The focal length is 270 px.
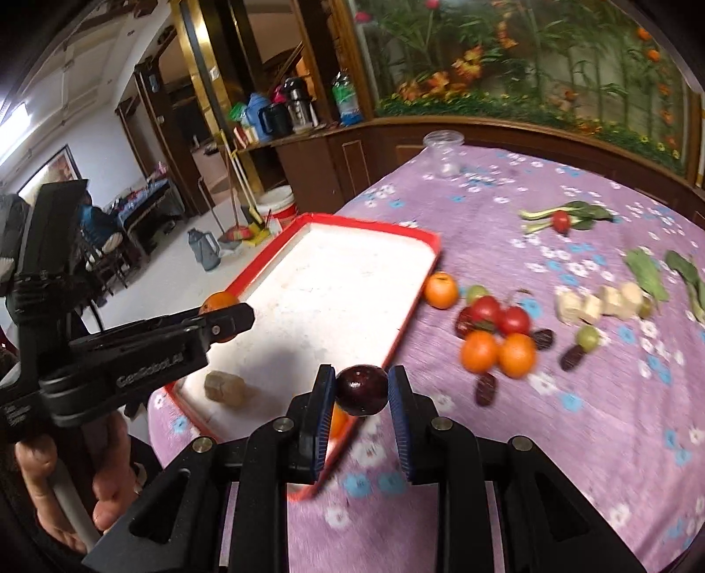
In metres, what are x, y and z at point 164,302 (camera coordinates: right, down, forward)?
(-1.662, -0.009, 1.867)

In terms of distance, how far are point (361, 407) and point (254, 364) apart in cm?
17.3

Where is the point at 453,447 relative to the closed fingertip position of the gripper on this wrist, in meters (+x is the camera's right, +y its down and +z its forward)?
(0.025, 0.003, -0.065)

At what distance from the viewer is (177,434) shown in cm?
20.7

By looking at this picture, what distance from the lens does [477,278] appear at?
281mm

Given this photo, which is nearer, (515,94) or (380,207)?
(380,207)

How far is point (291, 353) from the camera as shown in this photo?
0.256m

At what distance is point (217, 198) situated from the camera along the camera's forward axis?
335.5 centimetres

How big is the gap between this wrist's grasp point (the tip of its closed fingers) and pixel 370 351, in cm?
11.5

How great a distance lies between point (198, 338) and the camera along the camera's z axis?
0.104 meters

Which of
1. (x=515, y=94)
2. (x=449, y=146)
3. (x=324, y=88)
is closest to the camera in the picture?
(x=449, y=146)

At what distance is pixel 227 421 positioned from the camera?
21.4 cm

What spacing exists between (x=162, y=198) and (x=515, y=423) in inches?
154.84

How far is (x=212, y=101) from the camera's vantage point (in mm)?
1424

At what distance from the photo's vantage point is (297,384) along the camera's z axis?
0.232m

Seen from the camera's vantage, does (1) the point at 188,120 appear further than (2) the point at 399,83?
Yes

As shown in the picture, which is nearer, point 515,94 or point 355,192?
point 515,94

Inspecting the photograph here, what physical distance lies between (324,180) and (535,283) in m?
1.487

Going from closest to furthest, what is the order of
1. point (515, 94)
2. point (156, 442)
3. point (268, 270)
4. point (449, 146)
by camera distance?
point (156, 442), point (268, 270), point (449, 146), point (515, 94)

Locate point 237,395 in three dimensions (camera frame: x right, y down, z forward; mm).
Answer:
(-111, 83, 218)

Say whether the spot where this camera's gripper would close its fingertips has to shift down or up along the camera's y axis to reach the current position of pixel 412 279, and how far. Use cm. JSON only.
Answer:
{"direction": "up", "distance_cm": 6.3}

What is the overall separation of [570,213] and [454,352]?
1.050 ft

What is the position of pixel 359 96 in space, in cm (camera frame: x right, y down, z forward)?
(-0.1, -109.9, 113.5)

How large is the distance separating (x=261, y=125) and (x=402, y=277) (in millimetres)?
1629

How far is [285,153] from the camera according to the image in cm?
145.1

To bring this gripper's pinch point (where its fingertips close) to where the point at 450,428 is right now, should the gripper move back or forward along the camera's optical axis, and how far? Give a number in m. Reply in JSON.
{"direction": "back", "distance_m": 0.057}

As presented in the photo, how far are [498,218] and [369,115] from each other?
125.3cm
